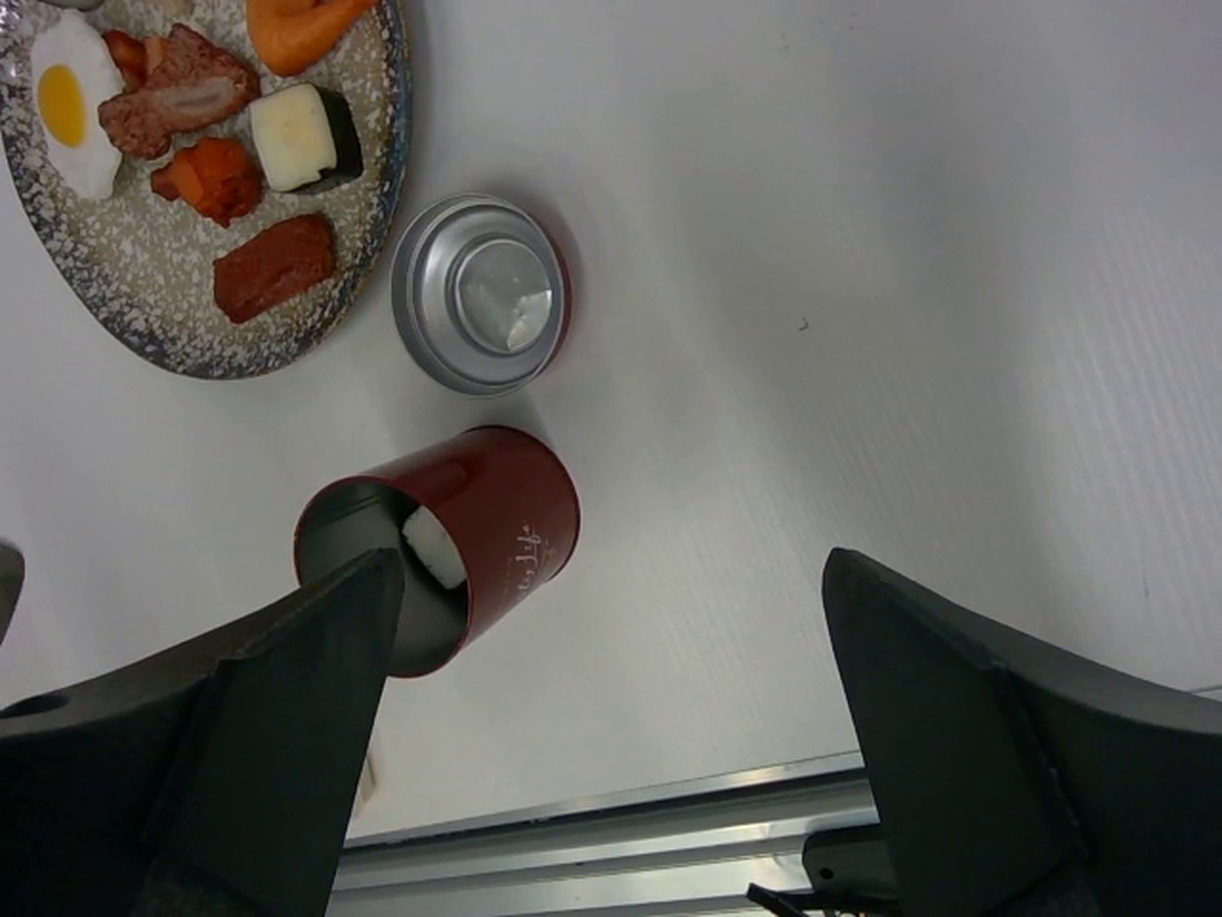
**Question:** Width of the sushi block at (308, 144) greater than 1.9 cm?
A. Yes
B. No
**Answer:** A.

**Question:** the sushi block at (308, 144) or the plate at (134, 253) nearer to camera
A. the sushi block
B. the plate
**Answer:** A.

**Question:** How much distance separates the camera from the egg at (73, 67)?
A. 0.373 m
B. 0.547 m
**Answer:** A.

